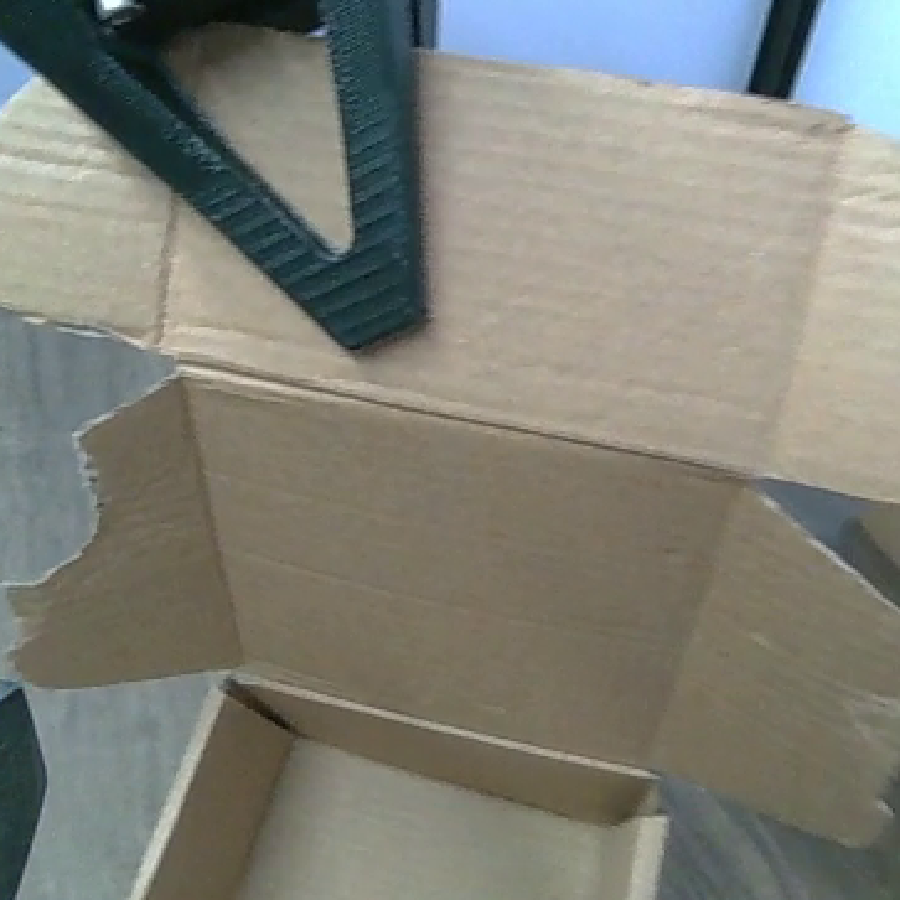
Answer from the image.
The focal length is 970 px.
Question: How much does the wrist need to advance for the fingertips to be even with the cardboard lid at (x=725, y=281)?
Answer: 0.074 m.

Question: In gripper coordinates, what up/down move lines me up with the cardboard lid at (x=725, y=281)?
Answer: 0.023 m up.

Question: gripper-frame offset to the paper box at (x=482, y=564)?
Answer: 0.001 m right / 0.035 m down / 0.079 m forward.

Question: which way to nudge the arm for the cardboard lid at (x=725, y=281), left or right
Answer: Right.

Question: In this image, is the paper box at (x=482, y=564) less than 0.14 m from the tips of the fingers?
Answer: Yes.

